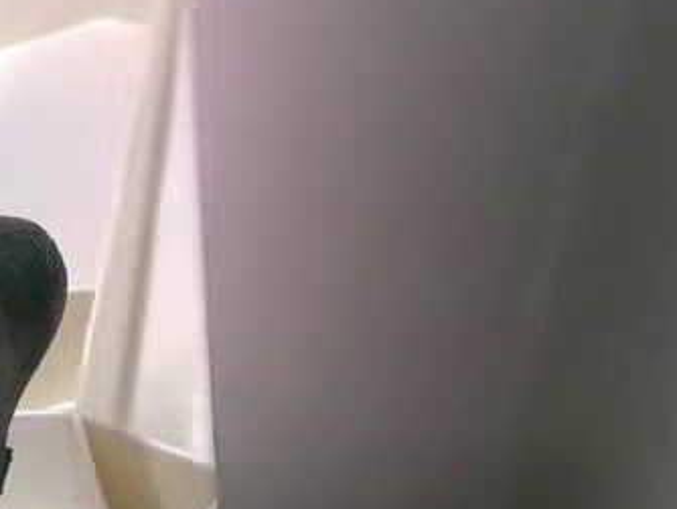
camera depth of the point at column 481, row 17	5.4 cm
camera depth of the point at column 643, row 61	5.4 cm
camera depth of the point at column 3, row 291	7.7 cm
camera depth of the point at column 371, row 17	5.9 cm
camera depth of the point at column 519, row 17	5.3 cm
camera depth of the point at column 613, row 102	5.5 cm
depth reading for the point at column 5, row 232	8.5 cm
